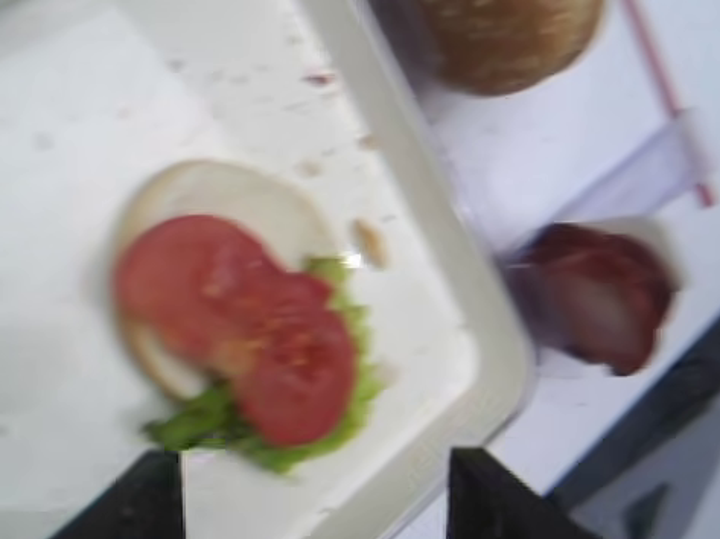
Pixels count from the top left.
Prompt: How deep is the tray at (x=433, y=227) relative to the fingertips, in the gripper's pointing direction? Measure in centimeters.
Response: Around 20.2 cm forward.

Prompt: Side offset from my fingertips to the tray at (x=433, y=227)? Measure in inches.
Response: About 2.0 in right.

